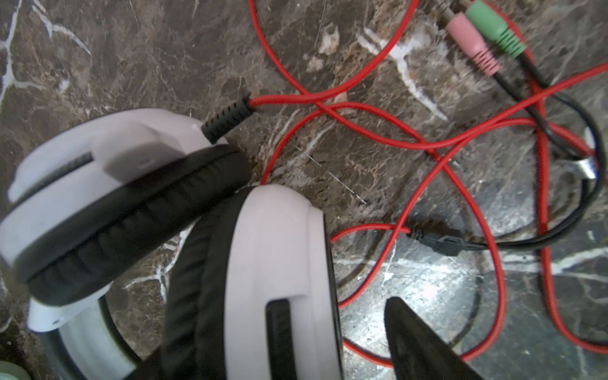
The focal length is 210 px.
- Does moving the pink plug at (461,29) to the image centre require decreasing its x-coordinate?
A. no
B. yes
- B
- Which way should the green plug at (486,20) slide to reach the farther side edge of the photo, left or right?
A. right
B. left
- B
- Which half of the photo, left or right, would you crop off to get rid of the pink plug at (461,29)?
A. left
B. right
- B
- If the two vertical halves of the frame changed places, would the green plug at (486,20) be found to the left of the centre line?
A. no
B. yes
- B
